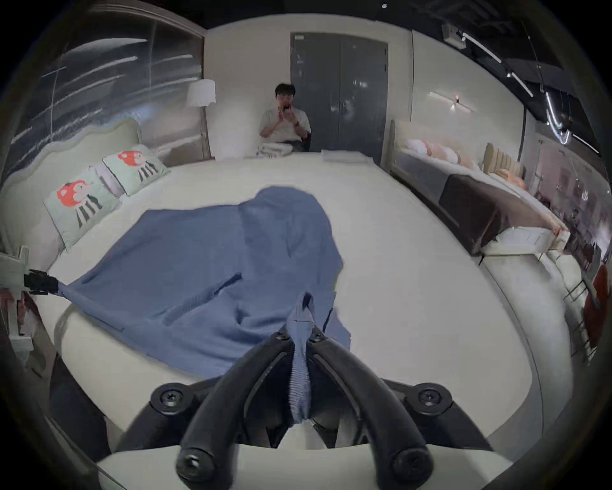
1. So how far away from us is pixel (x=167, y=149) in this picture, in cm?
About 151.9 cm.
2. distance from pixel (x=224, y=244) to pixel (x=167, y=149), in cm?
About 219.4 cm.
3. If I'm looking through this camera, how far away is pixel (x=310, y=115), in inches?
About 88.1 in.
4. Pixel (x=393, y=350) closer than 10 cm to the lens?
No.
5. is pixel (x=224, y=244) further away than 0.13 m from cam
Yes.
